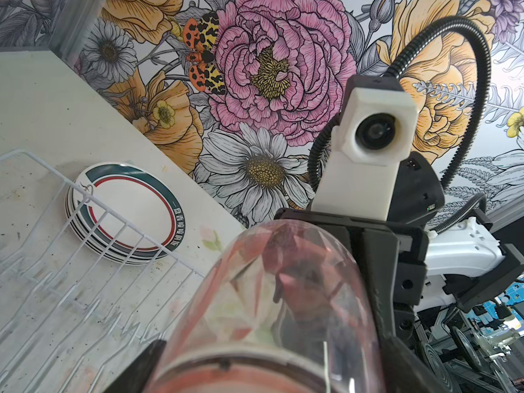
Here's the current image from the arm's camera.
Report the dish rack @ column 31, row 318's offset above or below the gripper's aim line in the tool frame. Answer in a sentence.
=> The gripper's vertical error to the dish rack @ column 31, row 318, expressed in its own frame, is 15.5 cm down.
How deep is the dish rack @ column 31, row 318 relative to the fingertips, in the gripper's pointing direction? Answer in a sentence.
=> The axial distance from the jaws to the dish rack @ column 31, row 318 is 15.6 cm.
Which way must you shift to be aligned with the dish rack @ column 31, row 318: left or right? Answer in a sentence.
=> The lateral correction needed for the dish rack @ column 31, row 318 is to the left.
